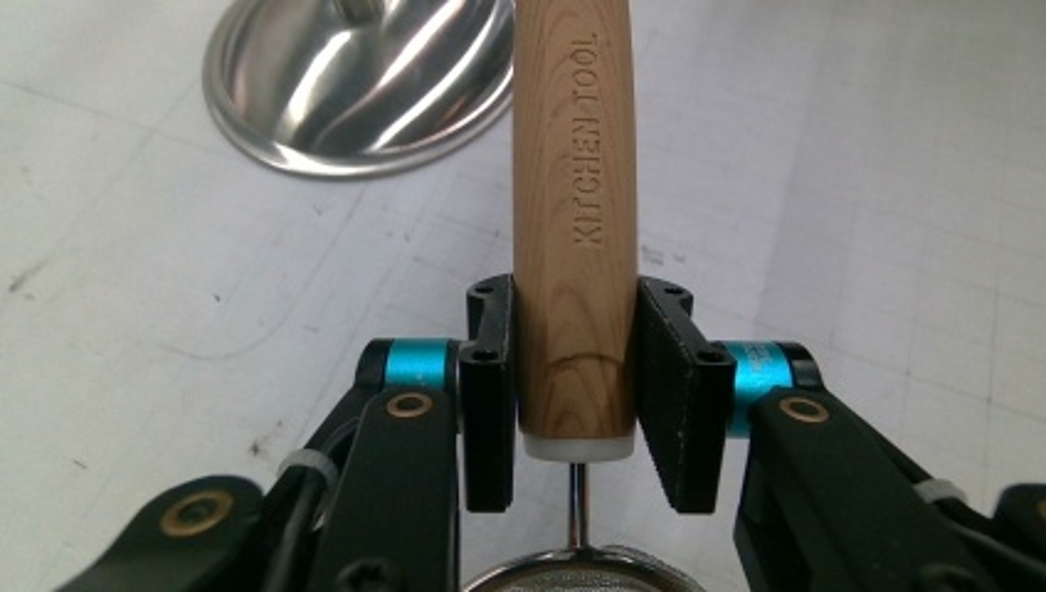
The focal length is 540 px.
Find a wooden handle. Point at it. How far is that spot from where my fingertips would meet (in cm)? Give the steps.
Where the fingertips would meet: at (571, 326), depth ≈ 11.2 cm
Wooden handle: at (571, 85), depth ≈ 9.8 cm
Ahead = object depth - fingertip depth = 9.8 - 11.2 = -1.4 cm
Right of the fingertips ≈ -0.1 cm
Down from the fingertips ≈ -4.5 cm
Total distance = √(ahead² + right² + down²) = √((-1.4)² + (-0.1)² + (-4.5)²) = 4.7 cm
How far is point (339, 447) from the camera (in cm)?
7.2
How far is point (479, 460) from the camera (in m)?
0.080
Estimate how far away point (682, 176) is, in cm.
20.7
